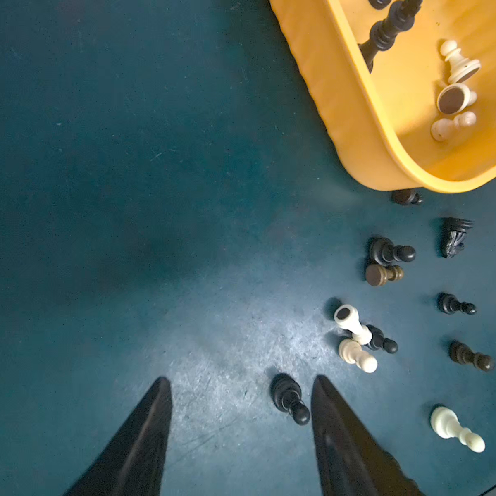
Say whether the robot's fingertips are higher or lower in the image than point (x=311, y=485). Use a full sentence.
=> The robot's fingertips are higher in the image.
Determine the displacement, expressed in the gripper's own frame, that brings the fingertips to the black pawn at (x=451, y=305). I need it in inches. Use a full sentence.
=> The TCP reaches the black pawn at (x=451, y=305) after a tool-frame translation of 6.6 in to the right, 2.2 in down and 4.5 in forward.
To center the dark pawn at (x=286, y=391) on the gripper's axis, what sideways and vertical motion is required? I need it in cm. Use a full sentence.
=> To center the dark pawn at (x=286, y=391) on the tool axis, the gripper moves 3.1 cm to the right and 8.2 cm down.
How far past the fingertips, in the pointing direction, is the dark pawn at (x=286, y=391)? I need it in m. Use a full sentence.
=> Along the gripper's pointing direction, the dark pawn at (x=286, y=391) lies ahead of the fingertips by 0.063 m.
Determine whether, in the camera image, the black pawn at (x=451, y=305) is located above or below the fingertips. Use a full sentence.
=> The black pawn at (x=451, y=305) appears above the fingertips in the camera image.
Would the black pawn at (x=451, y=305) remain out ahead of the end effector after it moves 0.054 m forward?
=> yes
